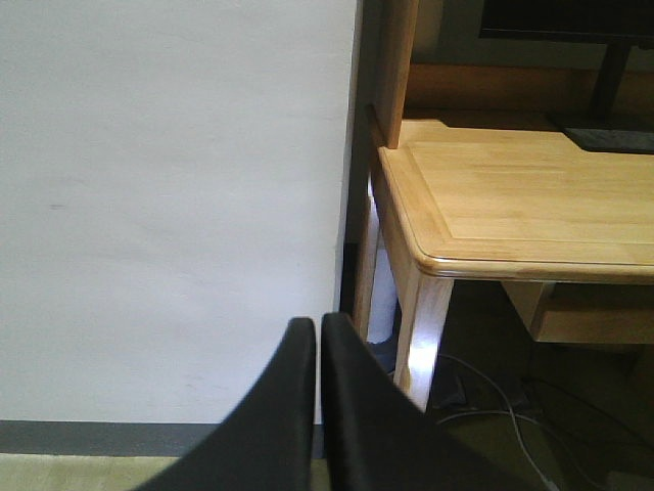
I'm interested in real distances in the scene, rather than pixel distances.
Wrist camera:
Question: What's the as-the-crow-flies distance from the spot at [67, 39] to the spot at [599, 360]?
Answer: 1.499 metres

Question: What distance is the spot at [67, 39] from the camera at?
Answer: 0.678 metres

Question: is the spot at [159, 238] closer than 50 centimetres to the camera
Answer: no

